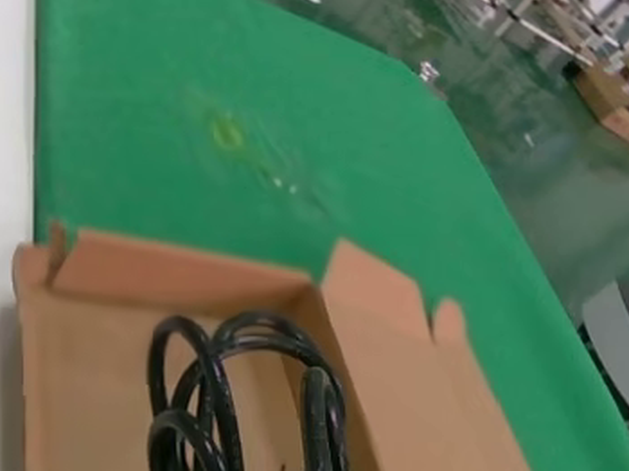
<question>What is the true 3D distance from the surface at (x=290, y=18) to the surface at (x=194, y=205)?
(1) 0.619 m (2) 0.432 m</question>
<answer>(2) 0.432 m</answer>
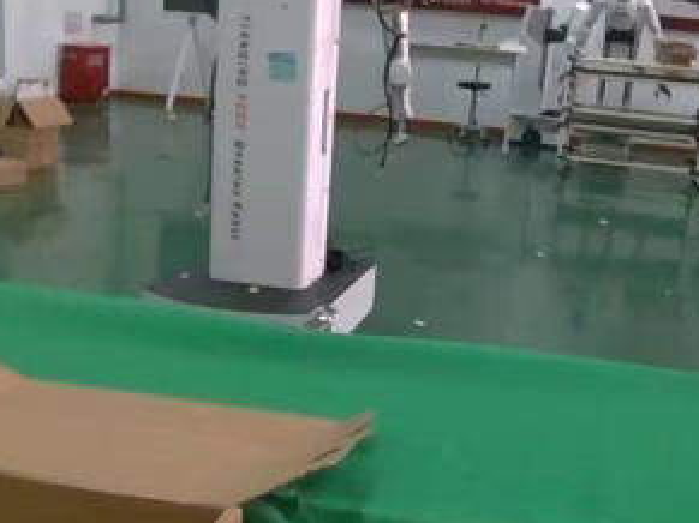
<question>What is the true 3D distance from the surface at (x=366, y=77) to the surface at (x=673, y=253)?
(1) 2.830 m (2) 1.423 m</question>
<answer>(1) 2.830 m</answer>
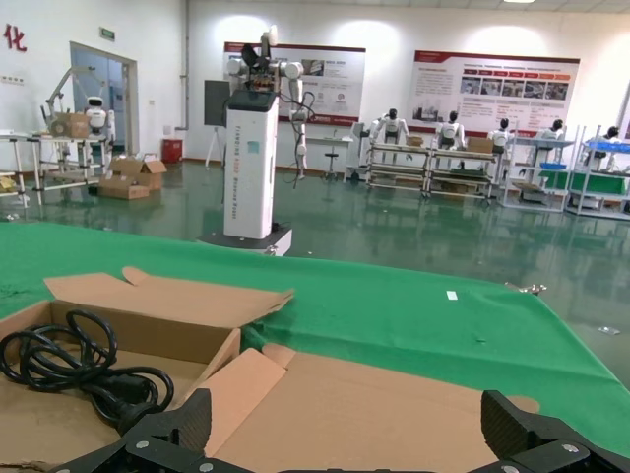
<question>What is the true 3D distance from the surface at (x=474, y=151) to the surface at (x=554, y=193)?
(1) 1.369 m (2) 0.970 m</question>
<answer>(1) 1.369 m</answer>
